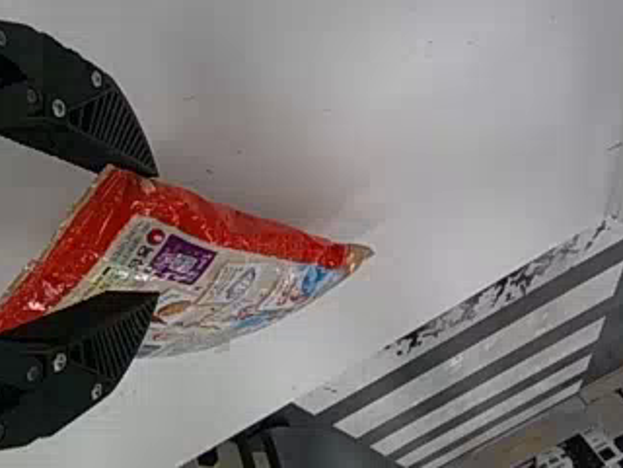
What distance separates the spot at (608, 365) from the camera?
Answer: roughly 498.7 centimetres
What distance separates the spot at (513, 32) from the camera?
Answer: roughly 30.0 centimetres
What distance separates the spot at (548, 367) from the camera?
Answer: roughly 404.1 centimetres
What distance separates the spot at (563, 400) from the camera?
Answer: roughly 550.7 centimetres
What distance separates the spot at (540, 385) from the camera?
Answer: roughly 442.9 centimetres
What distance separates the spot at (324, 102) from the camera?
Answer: roughly 28.0 centimetres
